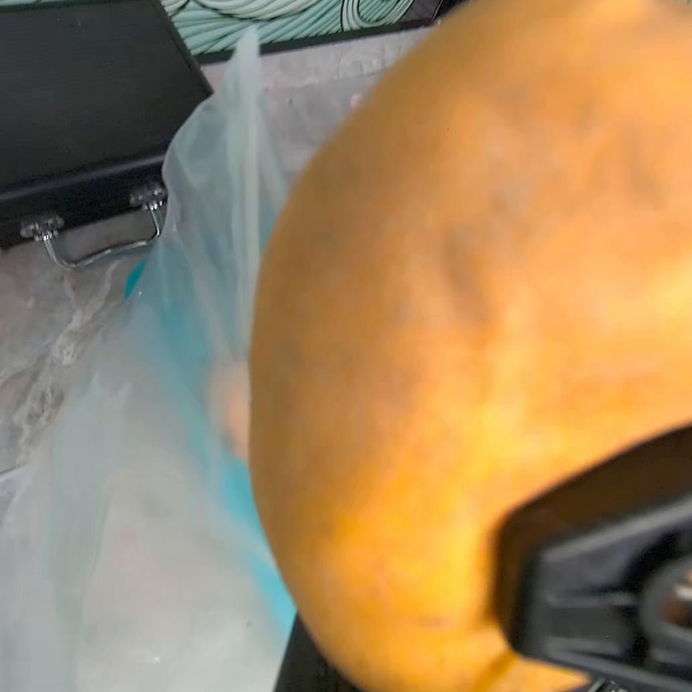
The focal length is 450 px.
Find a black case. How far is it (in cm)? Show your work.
Pixel: (13, 117)
Edge pixels: (2, 7), (26, 241)
Apparent span = √((26 - 2)² + (241 - 7)²) = 235 px
True span ≈ 21.5 cm
Depth = focal length × true span / apparent span = 450 × 21.5 / 235 = 41.2 cm
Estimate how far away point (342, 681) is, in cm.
7.1
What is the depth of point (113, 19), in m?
0.457
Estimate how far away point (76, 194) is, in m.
0.399
